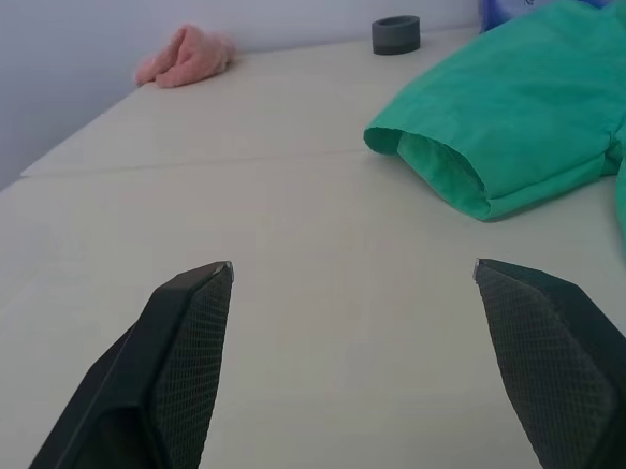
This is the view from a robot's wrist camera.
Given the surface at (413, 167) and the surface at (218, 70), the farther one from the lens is the surface at (218, 70).
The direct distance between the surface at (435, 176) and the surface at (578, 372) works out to 21.0 cm.
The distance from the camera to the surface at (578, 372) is 6.2 cm.
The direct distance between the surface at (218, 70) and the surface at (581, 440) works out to 60.8 cm.
